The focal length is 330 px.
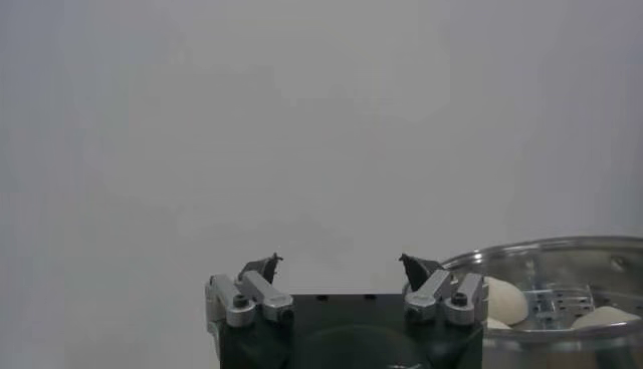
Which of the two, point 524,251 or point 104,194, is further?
point 104,194

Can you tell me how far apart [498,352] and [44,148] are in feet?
2.44

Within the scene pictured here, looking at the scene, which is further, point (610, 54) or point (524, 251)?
point (610, 54)

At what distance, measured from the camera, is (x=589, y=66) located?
70.0 centimetres

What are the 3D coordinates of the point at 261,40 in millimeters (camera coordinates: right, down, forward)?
(-114, -285, 629)

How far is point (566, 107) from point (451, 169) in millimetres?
283

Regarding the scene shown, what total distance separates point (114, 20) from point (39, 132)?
0.795ft

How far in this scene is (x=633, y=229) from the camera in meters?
0.72

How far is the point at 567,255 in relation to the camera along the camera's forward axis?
0.46 meters

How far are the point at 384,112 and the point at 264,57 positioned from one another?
0.26m

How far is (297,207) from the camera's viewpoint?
644 mm

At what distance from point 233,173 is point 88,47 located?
34.2 centimetres

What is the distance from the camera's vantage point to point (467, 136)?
68.7 cm

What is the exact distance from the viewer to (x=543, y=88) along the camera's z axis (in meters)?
0.70

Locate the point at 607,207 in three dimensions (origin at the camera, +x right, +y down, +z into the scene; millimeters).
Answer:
(628, 38, 722)

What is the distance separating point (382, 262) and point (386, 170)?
0.18 m

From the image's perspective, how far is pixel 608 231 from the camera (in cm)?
71.1

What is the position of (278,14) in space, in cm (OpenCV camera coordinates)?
(-8.3, -33.8, 63.6)

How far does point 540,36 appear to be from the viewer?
69.5 cm

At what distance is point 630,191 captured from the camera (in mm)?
720
